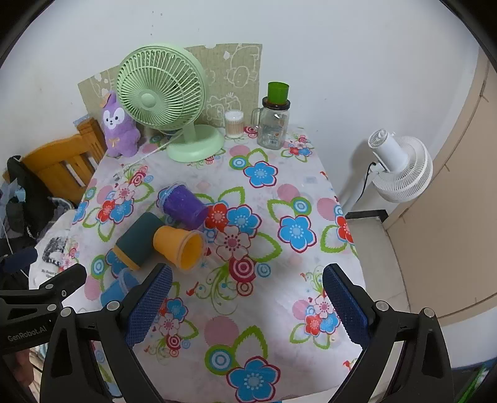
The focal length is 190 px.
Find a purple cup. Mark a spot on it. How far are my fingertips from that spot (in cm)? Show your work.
Where the fingertips would meet: pixel (248, 264), depth ~ 12.9 cm
Purple cup: pixel (182, 205), depth ~ 34.3 cm
Forward = object depth - fingertip depth = 34.3 - 12.9 = 21.4 cm
Right of the fingertips ~ -12.2 cm
Down from the fingertips ~ -5.0 cm
Straight-line distance = sqrt(forward**2 + right**2 + down**2) = sqrt(21.4**2 + (-12.2)**2 + (-5.0)**2) = 25.1 cm
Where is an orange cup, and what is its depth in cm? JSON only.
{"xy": [182, 246], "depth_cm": 27.8}
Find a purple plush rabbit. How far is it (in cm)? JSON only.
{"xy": [121, 133], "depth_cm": 44.9}
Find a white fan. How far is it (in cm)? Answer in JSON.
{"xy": [403, 174], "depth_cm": 50.8}
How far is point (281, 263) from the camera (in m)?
0.342
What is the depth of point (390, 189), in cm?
54.9
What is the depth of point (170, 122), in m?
0.355
